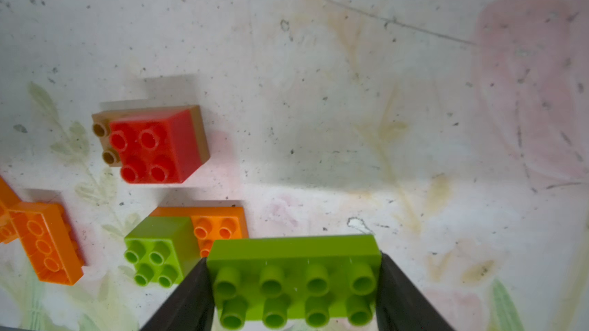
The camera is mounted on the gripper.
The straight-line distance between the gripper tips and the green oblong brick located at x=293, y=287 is 0.4in.
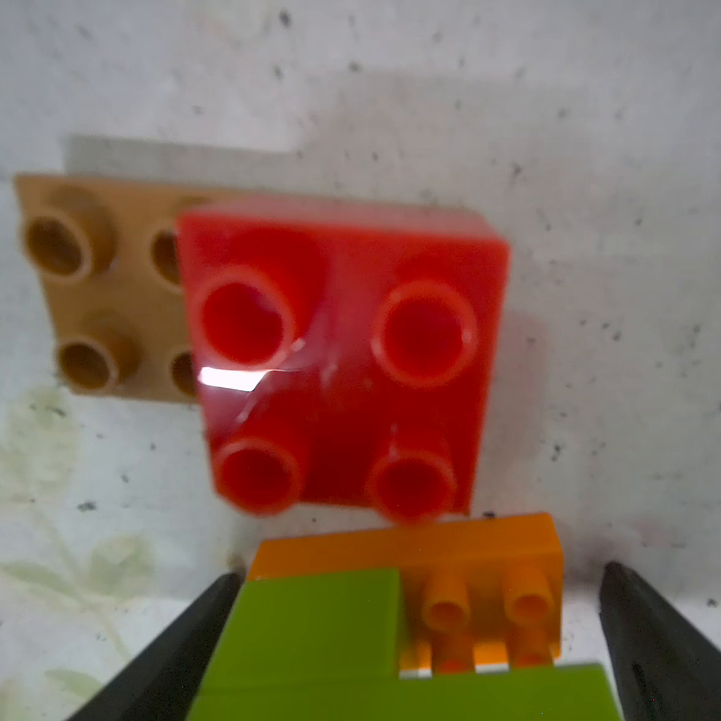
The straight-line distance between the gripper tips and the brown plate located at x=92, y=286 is 3.3in.
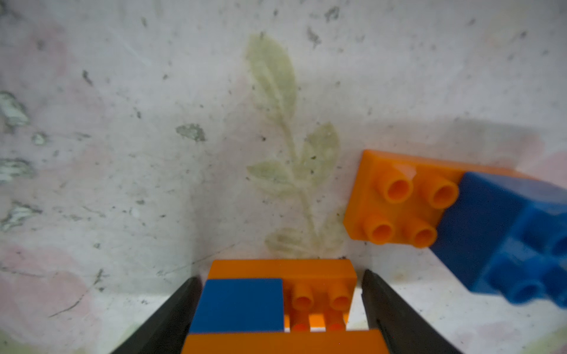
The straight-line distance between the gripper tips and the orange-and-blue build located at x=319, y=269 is 0.8in.
